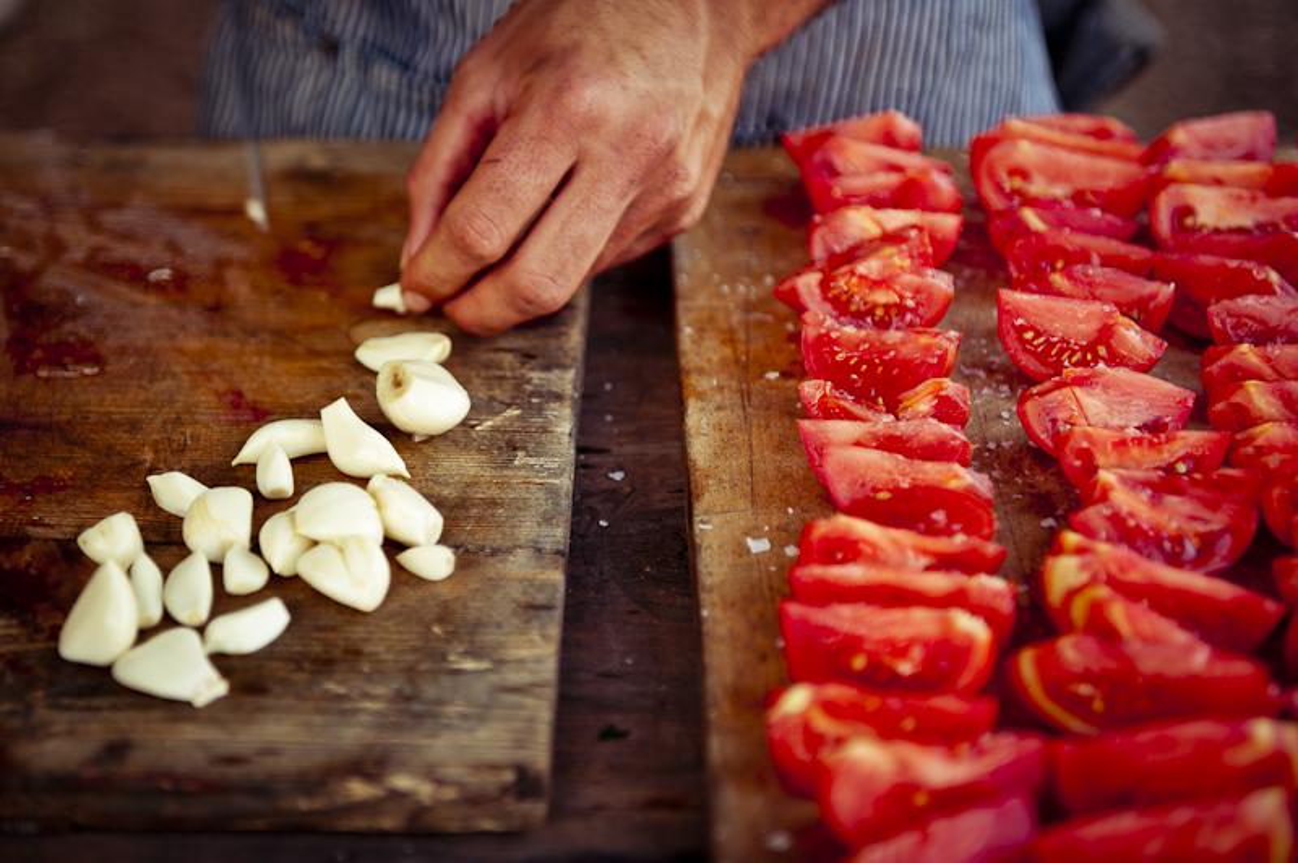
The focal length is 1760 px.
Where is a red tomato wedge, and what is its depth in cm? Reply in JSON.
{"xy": [1136, 682], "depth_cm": 44.1}
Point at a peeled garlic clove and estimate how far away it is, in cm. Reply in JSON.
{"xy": [172, 669], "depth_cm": 46.4}
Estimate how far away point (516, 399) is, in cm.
57.2
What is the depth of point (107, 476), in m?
0.535
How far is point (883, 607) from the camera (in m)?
0.464
